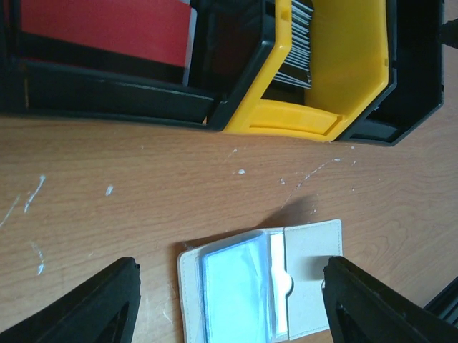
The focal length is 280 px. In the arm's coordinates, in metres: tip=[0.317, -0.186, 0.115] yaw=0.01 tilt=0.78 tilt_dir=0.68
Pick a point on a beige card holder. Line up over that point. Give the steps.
Beige card holder: pixel (310, 243)
Spot straight below the gripper: (131, 229)
Gap right in the image ~ 0.150 m
Gap up in the image ~ -0.024 m
Image right, in the arm's axes = (cos(yaw), sin(yaw)) = (cos(0.01), sin(0.01)) = (1.000, 0.010)
Image up, in the arm's axes = (-sin(yaw), cos(yaw)) = (-0.010, 1.000)
Move = gap right * image right + gap up * image up = 0.150 * (1.000, 0.010) + (-0.024) * (-0.010, 1.000) = (0.150, -0.022) m
Target = tip + move = (0.317, -0.186) + (0.150, -0.022) = (0.467, -0.208) m
Distance to move = sqrt(0.150**2 + (-0.022)**2) = 0.152 m
Lined up already (within 0.02 m)? 0.152 >= 0.02, so no
